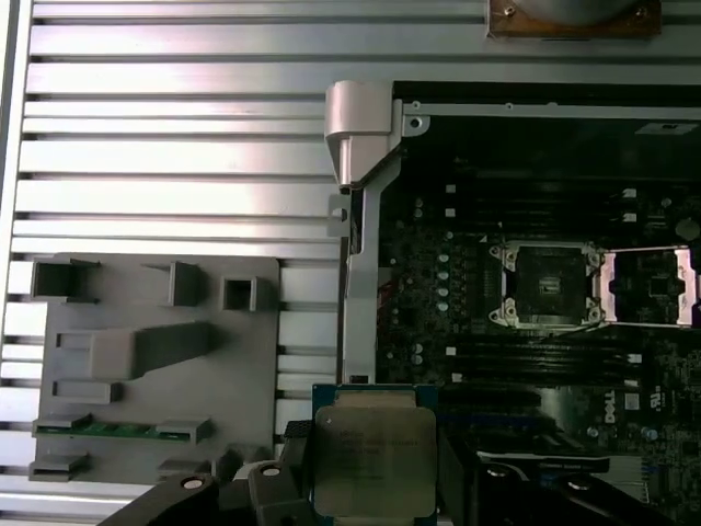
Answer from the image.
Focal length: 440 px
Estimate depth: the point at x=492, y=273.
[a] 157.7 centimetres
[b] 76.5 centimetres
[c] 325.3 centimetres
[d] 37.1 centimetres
d
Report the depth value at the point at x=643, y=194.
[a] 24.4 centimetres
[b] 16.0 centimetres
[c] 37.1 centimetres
c
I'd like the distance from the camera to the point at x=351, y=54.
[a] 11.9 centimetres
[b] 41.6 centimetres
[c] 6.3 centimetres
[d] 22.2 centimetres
b
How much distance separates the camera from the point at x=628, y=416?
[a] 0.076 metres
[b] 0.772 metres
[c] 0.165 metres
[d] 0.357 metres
d
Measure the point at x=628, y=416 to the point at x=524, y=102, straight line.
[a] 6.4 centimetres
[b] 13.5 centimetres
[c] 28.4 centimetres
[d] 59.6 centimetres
c
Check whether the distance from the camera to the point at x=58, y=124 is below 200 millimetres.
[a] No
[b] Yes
a
